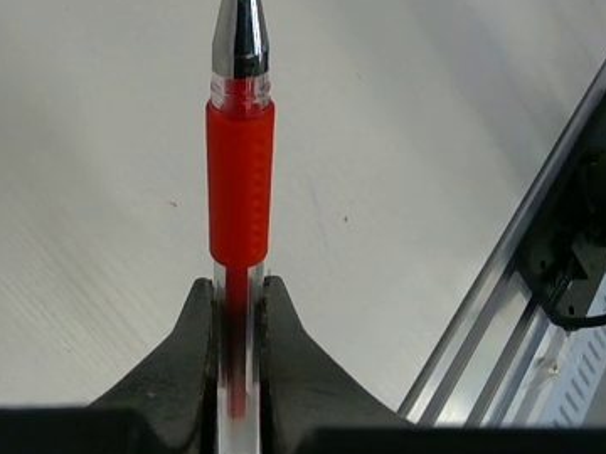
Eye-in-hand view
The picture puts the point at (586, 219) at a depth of 45.7cm.
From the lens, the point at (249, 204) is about 10.8cm away.
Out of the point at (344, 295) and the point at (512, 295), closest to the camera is the point at (344, 295).
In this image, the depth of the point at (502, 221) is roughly 42.1cm.
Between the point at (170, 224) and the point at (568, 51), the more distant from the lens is the point at (568, 51).
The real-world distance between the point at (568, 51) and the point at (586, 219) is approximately 12.9cm.
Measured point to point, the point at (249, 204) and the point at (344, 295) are 23.0cm apart.
